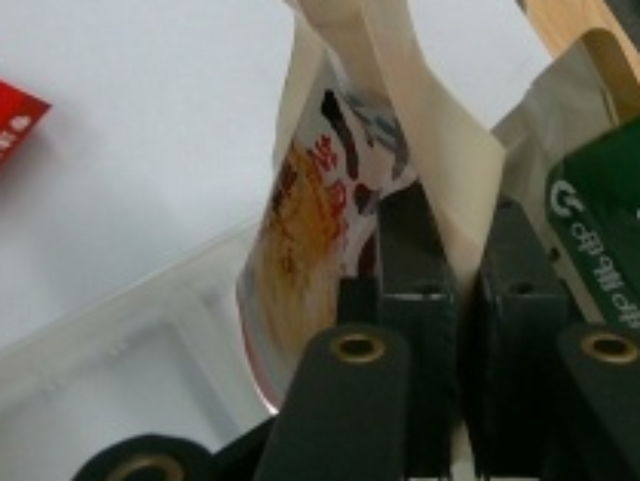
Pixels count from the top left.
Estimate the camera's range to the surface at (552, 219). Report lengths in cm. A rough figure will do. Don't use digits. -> twenty-one centimetres
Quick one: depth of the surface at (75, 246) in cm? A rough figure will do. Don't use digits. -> twenty-nine centimetres
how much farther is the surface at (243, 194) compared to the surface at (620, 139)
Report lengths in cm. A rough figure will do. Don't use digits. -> thirteen centimetres
